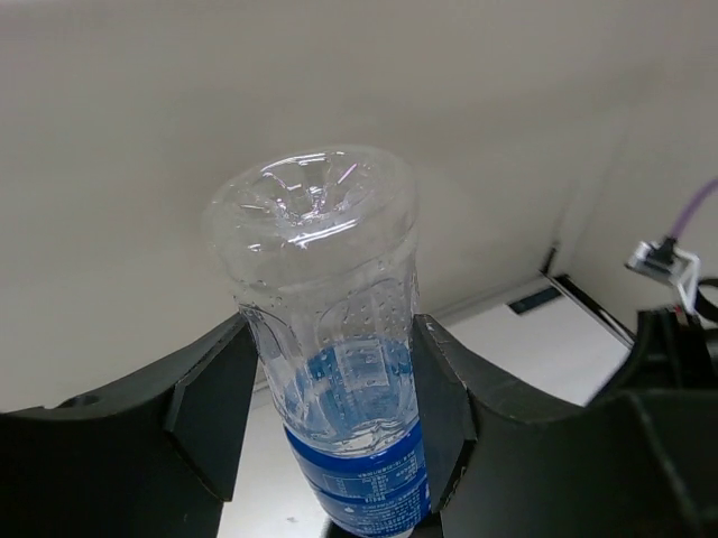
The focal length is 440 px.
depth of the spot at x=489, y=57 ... 0.51 m
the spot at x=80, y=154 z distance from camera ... 0.40 m
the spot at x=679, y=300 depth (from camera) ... 0.36 m
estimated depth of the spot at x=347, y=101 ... 0.47 m
